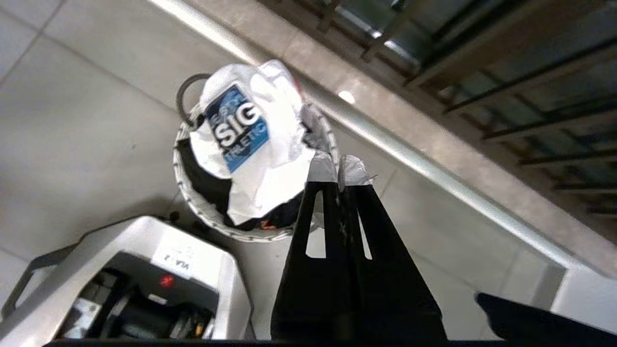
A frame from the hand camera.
> Which of point 86,19 and point 92,308 is at the greater distance from the camera?
point 86,19
> What's the depth of point 151,319 in this frame (centimetres)?
77
> Find the distance between point 435,262 and the camera. Give it in centimetres.
105
> Along the viewing direction, how far away is point 5,76 (centimetres)?
90
> From where this photo was taken, how far away is point 417,191 (centimetres)?
103
> Please report the distance between the lens and point 102,213. Give it in centimetres.
95
